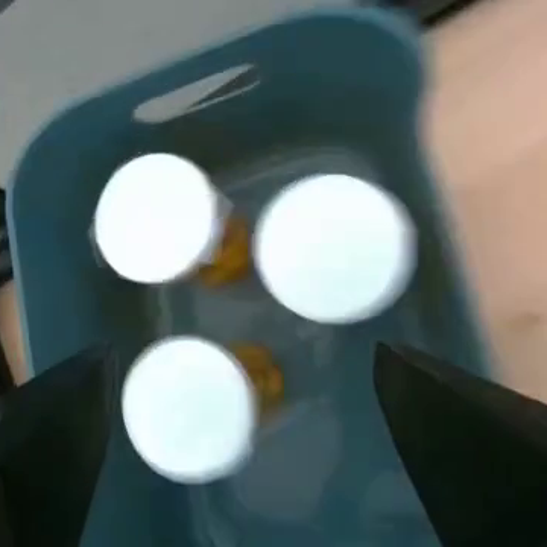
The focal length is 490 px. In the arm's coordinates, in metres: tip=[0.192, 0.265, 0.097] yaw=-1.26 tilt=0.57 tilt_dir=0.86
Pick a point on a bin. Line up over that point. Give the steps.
Bin: at (382, 91)
Spot straight below the gripper: (306, 353)
Gap right in the picture ≈ 0.033 m
Gap up in the picture ≈ 0.085 m
Picture right, in the arm's axes = (cos(yaw), sin(yaw)) = (cos(-1.26), sin(-1.26)) = (0.306, -0.952)
Picture up, in the arm's axes = (-sin(yaw), cos(yaw)) = (0.952, 0.306)
Move = gap right × picture right + gap up × picture up = 0.033 × (0.306, -0.952) + 0.085 × (0.952, 0.306) = (0.091, -0.005) m
Target = tip + move = (0.192, 0.265) + (0.091, -0.005) = (0.283, 0.260) m
Length of the move = √(0.091² + (-0.005)²) = 0.091 m
Lined up to begin with (within 0.02 m)? 0.091 ≥ 0.02, so no
